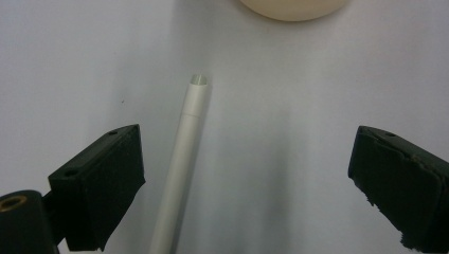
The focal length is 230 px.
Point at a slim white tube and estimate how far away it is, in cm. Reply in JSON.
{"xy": [171, 207], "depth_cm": 14.7}
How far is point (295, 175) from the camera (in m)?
0.151
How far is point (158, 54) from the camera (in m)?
0.170
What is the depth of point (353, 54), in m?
0.156
